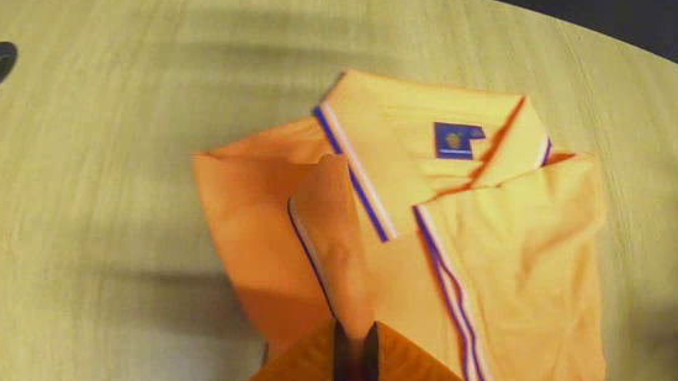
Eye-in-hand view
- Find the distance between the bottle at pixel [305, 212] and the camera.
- I can't spot any bottle.
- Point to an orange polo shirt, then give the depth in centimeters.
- [507, 250], 23.4 cm
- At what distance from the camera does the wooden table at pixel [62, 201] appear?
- ~20.6 cm.
